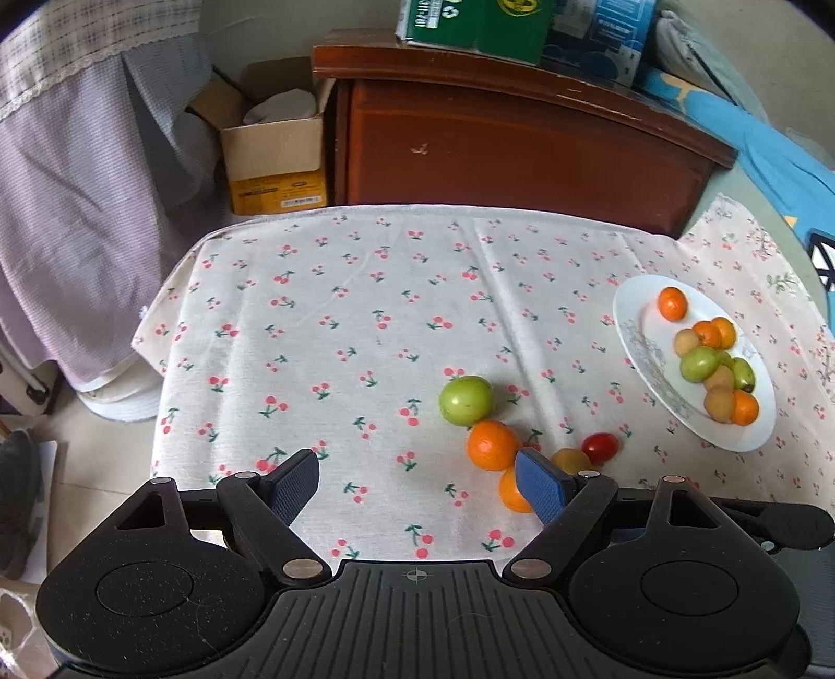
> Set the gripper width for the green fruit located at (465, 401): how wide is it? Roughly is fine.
0.03m
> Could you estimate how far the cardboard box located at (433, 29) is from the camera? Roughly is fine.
0.22m
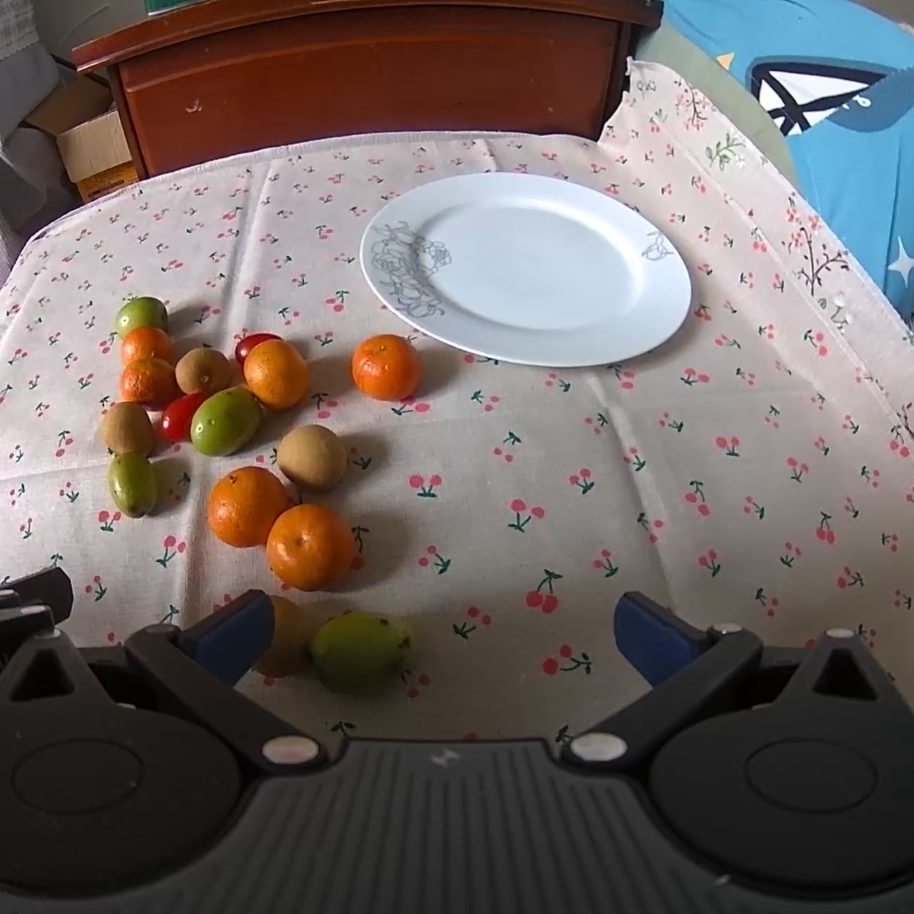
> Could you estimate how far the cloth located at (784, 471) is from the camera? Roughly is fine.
0.23m
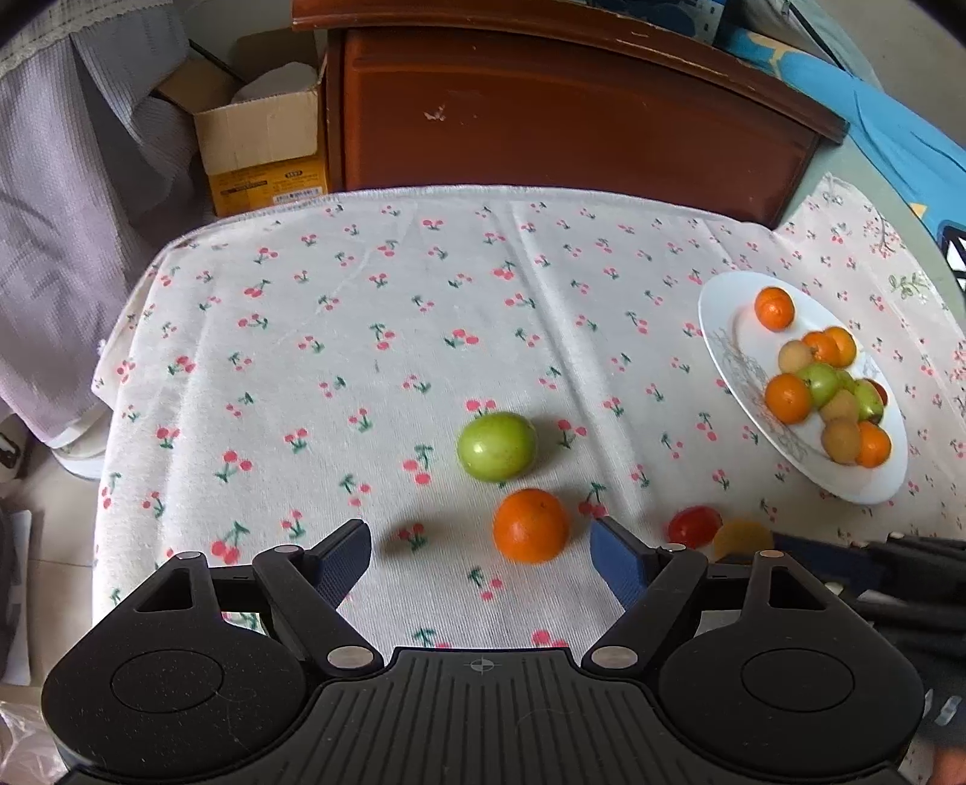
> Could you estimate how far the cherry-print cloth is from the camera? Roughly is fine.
0.21m
